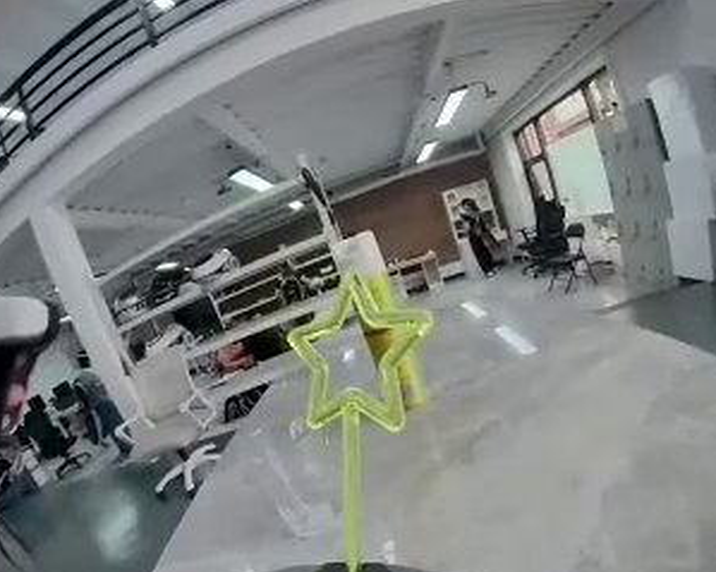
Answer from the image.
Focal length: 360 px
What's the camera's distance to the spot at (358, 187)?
5.86 meters, roughly.

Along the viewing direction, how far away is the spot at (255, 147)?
Maybe 3.95 meters.

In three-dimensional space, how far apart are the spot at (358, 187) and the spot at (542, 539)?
roughly 5.93 meters

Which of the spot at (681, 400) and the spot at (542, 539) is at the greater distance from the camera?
The spot at (681, 400) lies farther out.

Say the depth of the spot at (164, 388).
2.24 meters.

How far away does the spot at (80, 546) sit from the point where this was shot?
Roughly 1.66 meters.

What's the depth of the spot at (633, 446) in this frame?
I'd estimate 0.25 meters.

